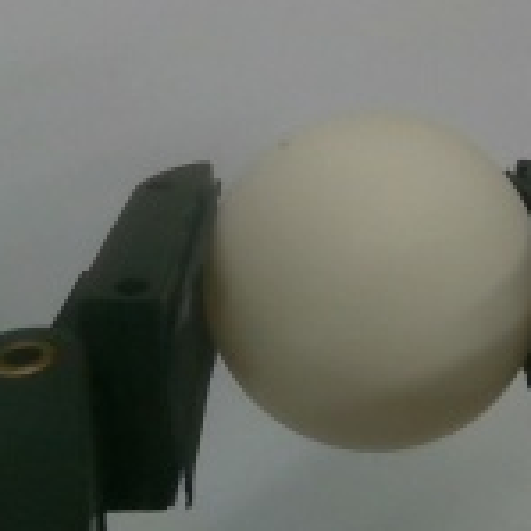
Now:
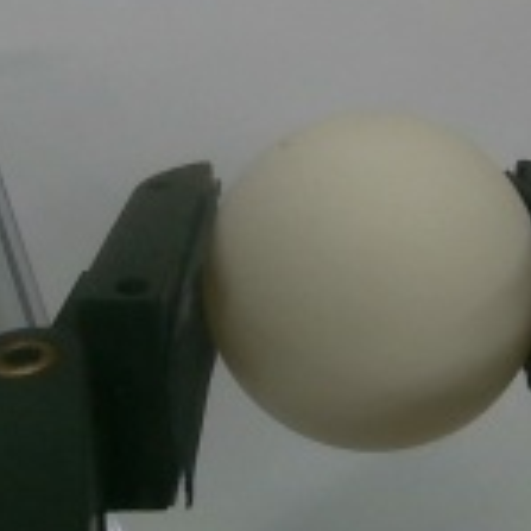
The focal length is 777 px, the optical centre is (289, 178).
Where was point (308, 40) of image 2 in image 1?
[176, 44]
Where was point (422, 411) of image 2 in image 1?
on the gripper
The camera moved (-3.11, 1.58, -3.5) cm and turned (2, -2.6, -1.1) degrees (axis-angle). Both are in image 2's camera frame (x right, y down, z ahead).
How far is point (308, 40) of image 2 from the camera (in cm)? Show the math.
In image 1: (176, 44)
Lens distortion: small
With the camera's turn undone = (176, 44) rotated by (-2, 2.6, 1.1) degrees = (215, 71)
Shift in x = 215 − 308 = -93 px
Pixels from centre = 215 − 289 = -74 px
Depth = (focal length × move right − pixels from centre × move ahead) ÷ shift = (777 × (-3.11) − (-74) × (-3.5)) ÷ (-93) = (-2416.47 − 259) ÷ (-93) = -2675.47 ÷ (-93) = 28.8 cm
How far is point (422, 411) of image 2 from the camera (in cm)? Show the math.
In image 1: it moves with the camera, so can't triangulate
Estimated depth ≈ 7.8 cm
